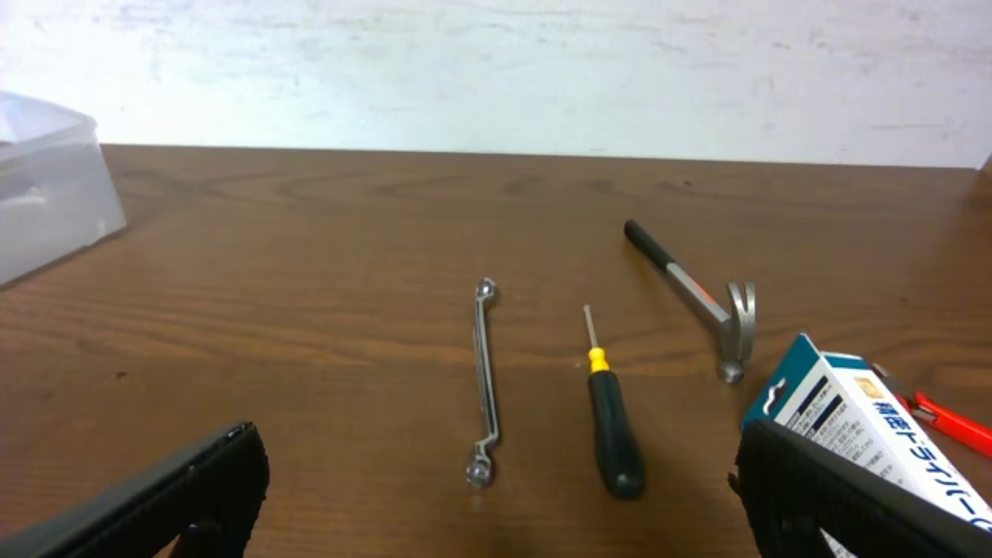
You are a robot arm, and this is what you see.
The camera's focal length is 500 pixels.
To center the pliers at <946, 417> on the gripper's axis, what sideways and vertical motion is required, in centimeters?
26.0 to the right and 12.1 down

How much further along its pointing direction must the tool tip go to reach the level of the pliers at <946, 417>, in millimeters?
157

